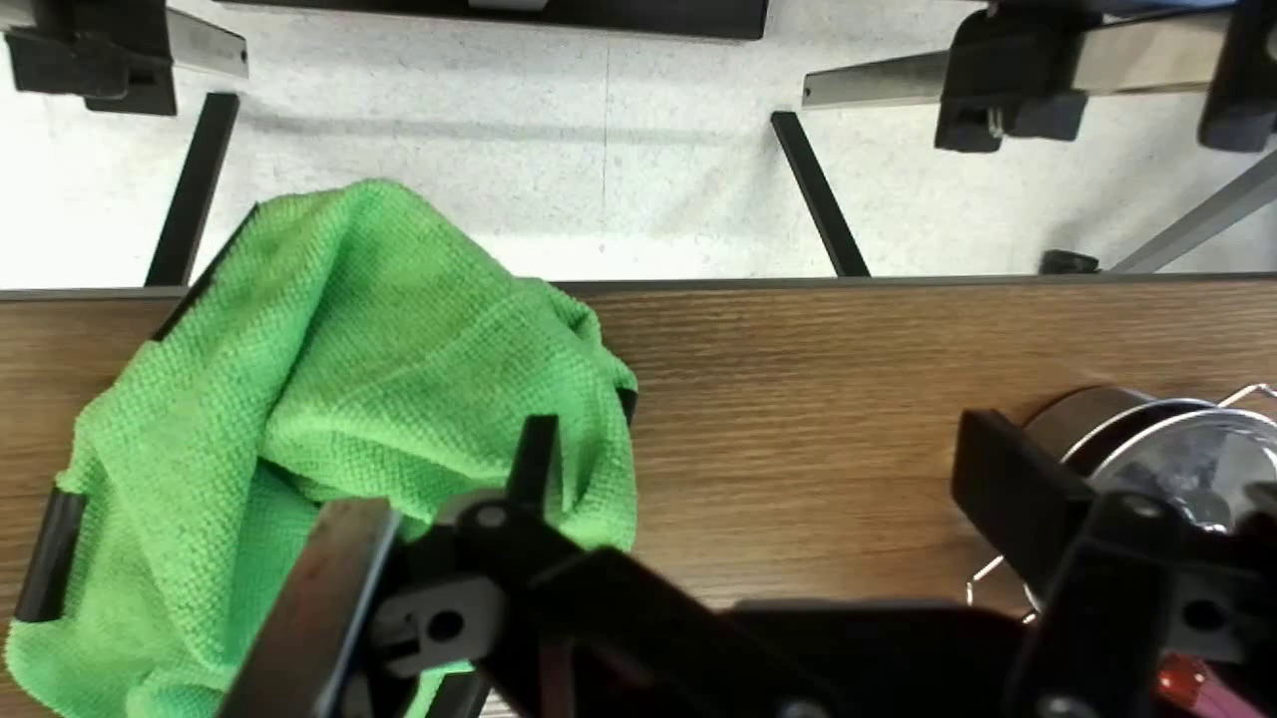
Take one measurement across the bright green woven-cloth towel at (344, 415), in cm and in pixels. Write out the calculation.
True span: about 16.1 cm
Opposite edges: (83, 521), (594, 315)
Span in pixels = sqrt((594 - 83)^2 + (521 - 315)^2) = 551 px
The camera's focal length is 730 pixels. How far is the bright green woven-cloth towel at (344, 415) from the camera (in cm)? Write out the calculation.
Distance = focal length * true span / span in pixels = 730 * 16.1 / 551 = 21.3 cm
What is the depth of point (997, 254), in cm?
103.9
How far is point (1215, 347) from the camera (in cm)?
29.6
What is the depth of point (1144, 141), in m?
1.031
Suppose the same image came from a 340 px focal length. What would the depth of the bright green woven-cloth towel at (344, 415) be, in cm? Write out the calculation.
Distance = focal length * true span / span in pixels = 340 * 16.1 / 551 = 9.9 cm
